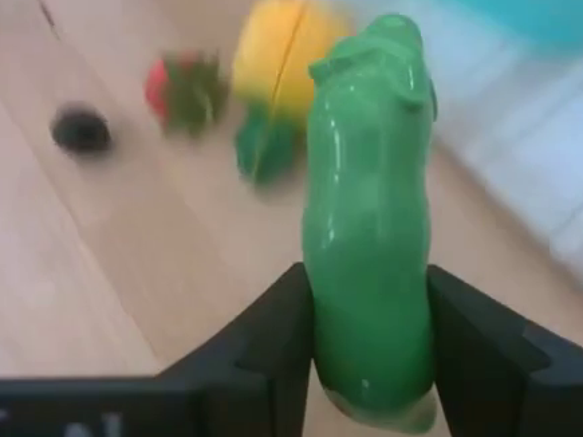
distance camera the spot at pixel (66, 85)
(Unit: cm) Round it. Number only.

24

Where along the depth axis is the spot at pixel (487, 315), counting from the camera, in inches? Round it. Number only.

3

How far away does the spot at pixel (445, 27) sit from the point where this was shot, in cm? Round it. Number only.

20

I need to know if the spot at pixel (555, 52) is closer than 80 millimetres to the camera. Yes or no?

no

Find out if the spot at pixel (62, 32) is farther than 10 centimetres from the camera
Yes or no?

yes

